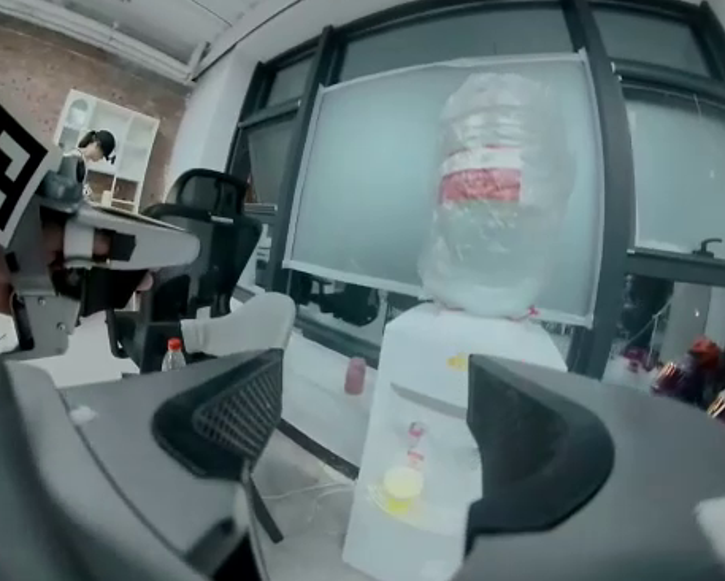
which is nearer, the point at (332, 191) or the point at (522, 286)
the point at (522, 286)
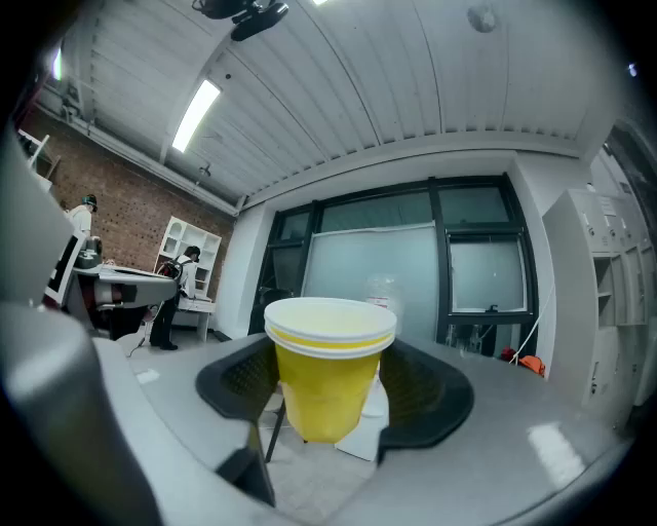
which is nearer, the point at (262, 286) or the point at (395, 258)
the point at (395, 258)
